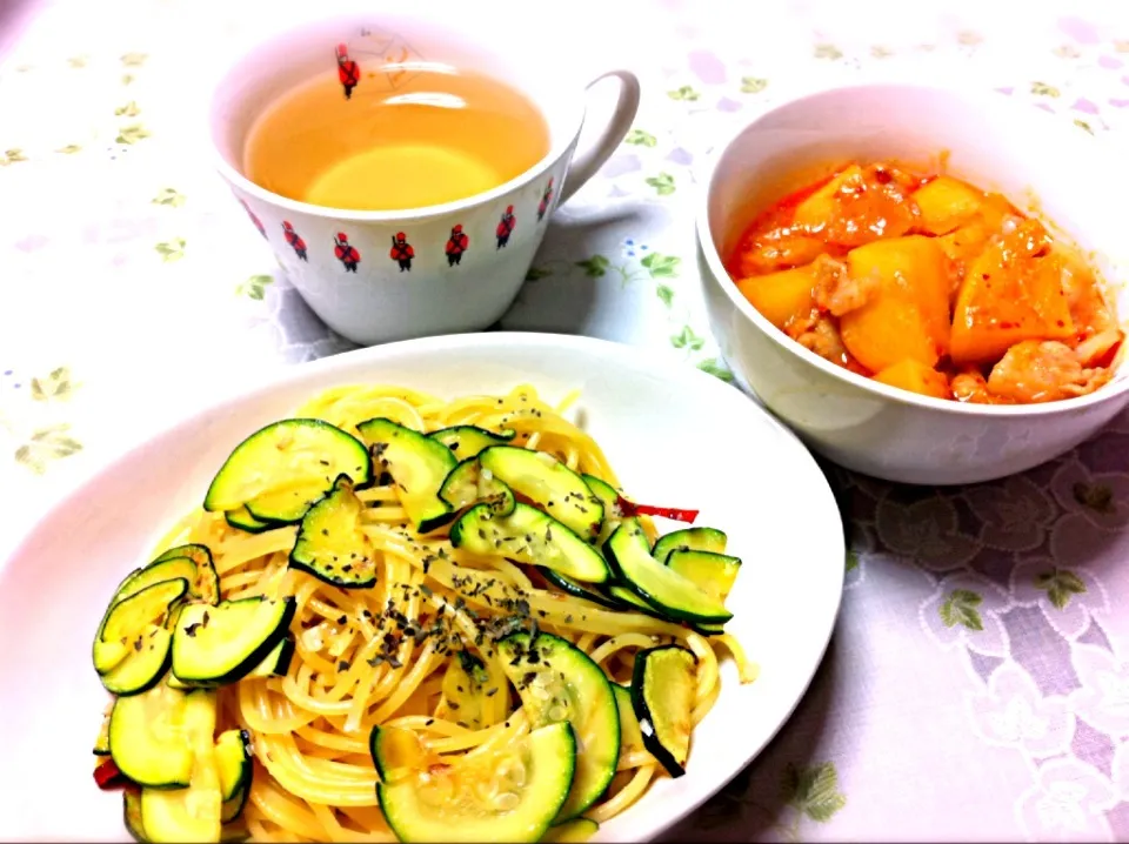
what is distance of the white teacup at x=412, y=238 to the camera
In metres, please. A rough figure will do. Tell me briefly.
In this image, the depth of the white teacup at x=412, y=238 is roughly 0.31 m.
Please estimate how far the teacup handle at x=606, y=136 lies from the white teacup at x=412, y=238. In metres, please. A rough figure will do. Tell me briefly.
Going straight from the teacup handle at x=606, y=136 to the white teacup at x=412, y=238 covers 0.08 m.
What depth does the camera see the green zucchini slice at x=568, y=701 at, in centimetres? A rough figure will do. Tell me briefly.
Looking through the camera, the green zucchini slice at x=568, y=701 is about 27 cm away.
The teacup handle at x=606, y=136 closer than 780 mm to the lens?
yes
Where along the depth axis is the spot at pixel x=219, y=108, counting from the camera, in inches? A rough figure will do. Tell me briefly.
The distance between the lens and the spot at pixel x=219, y=108 is 13 in.
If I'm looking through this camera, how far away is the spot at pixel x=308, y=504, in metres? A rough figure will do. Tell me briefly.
The spot at pixel x=308, y=504 is at a depth of 0.30 m.
